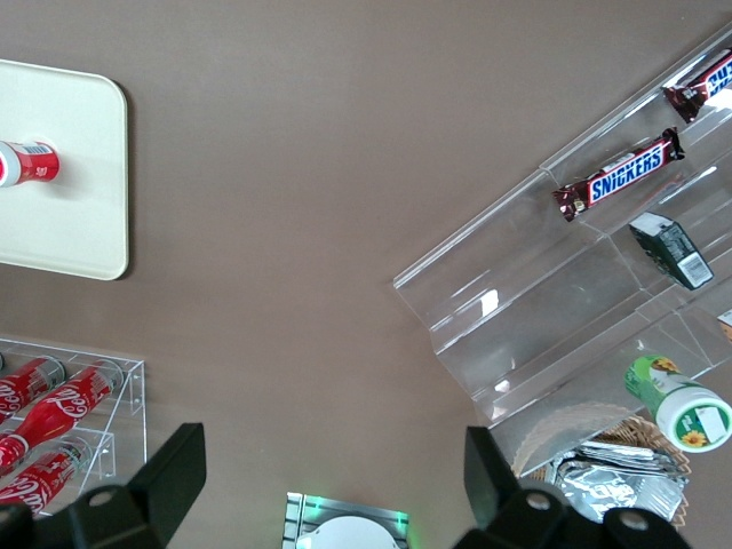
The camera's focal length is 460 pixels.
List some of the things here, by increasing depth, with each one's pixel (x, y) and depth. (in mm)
- chocolate candy bar: [572, 199], 505 mm
- clear plastic bin: [538, 316], 607 mm

